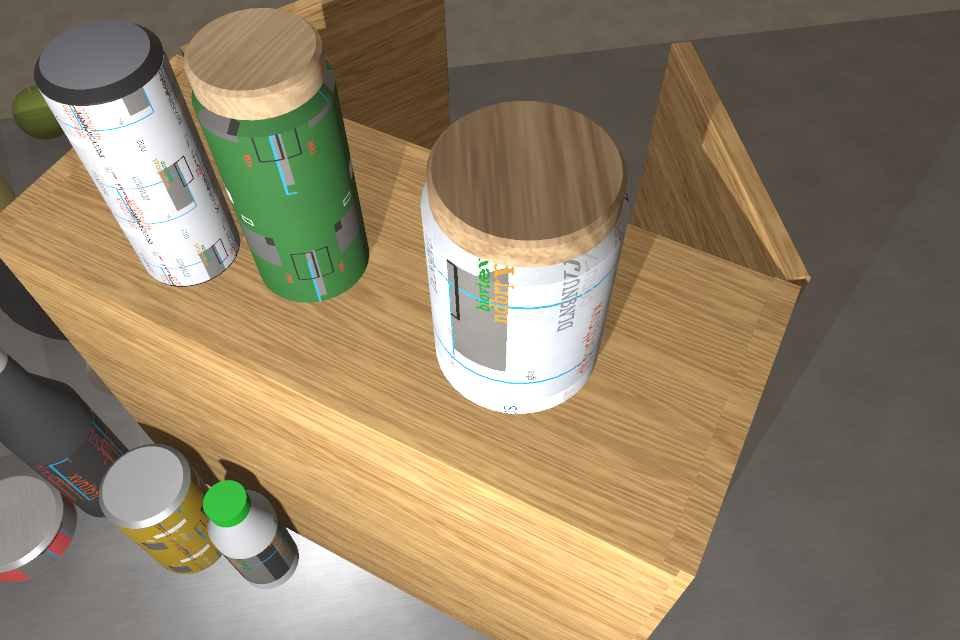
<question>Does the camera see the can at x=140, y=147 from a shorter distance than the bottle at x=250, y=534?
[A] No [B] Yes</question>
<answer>[B] Yes</answer>
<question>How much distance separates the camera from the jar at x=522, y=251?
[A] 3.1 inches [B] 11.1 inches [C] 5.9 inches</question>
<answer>[B] 11.1 inches</answer>
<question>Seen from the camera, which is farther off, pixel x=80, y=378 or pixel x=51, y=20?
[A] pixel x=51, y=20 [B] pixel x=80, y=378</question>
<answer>[A] pixel x=51, y=20</answer>
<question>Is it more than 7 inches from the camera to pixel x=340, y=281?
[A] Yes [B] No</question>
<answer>[A] Yes</answer>
